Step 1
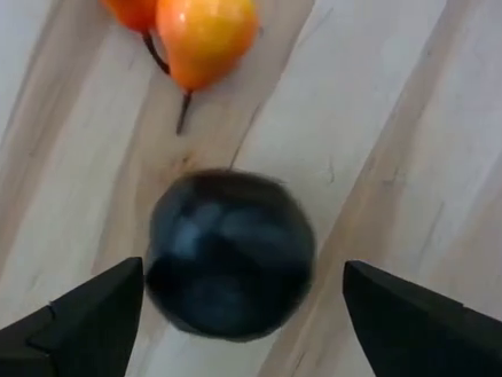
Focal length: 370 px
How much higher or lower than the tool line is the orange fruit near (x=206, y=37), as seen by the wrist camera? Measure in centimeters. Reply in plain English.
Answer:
Measured in the wrist cam image, the orange fruit near (x=206, y=37)'s vertical distance from the end effector's aim line is 6.5 cm up.
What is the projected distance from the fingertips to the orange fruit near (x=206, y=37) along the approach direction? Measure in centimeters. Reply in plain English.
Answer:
To be level with the orange fruit near (x=206, y=37), the gripper must still advance 1.6 cm.
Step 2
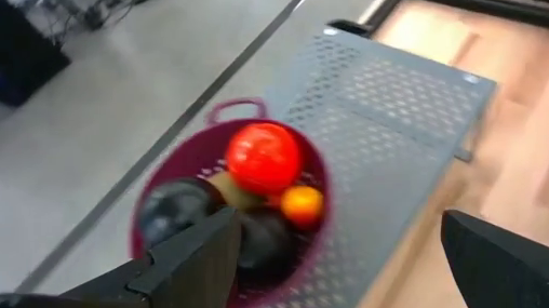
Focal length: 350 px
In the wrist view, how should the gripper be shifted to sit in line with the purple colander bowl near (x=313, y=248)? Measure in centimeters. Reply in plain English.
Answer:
Pointing the fingers straight at the purple colander bowl near (x=313, y=248) calls for a shift of 0.8 cm to the left and 7.3 cm down.
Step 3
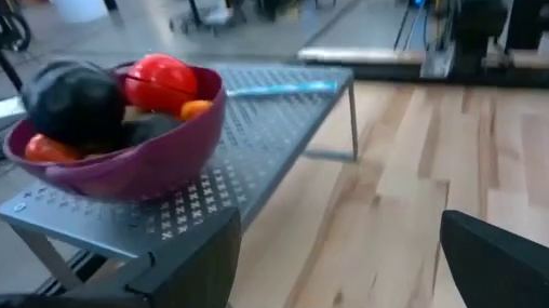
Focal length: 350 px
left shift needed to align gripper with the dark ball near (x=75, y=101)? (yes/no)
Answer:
yes
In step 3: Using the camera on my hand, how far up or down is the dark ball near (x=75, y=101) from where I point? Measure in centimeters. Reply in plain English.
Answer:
In tool coordinates, the vertical delta from the gripper's pointing axis to the dark ball near (x=75, y=101) is 1.6 cm up.
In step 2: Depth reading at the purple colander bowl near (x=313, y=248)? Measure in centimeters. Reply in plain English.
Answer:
The z-distance from the camera to the purple colander bowl near (x=313, y=248) is 22.4 cm.
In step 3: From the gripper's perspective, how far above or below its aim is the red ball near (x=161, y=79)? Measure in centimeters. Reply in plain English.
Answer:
In the gripper's own frame, the red ball near (x=161, y=79)'s up/down displacement from the approach line is 2.4 cm up.
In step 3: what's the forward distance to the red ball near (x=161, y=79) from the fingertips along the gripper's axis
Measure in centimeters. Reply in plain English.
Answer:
Projected onto the approach axis, the distance from the fingertips to the red ball near (x=161, y=79) comes to 17.6 cm.
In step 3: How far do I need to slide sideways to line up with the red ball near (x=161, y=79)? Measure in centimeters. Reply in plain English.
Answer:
The lateral shift required before the jaws line up with the red ball near (x=161, y=79) is 12.5 cm to the left.
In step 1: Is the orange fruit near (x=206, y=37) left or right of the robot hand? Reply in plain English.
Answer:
Relative to the end effector, the orange fruit near (x=206, y=37) falls on the left.
